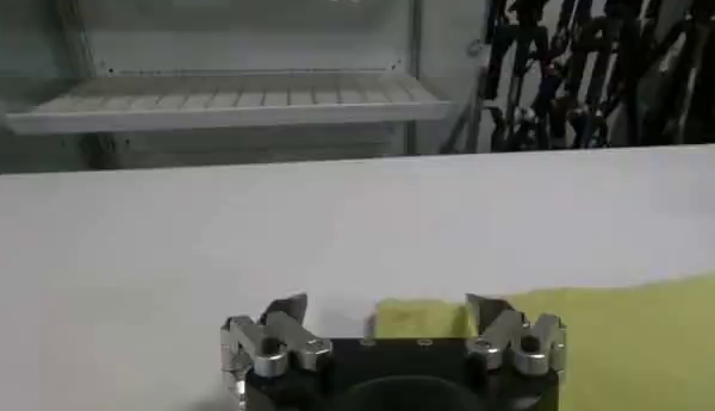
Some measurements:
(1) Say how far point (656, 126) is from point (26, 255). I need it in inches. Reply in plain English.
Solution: It's about 59.2 inches.
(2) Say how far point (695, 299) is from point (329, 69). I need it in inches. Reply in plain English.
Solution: It's about 41.7 inches.
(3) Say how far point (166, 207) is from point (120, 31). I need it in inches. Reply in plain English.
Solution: It's about 37.4 inches.
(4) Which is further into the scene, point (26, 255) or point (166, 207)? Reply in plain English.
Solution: It's point (166, 207).
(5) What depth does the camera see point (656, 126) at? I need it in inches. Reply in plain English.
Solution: Approximately 47.0 inches.
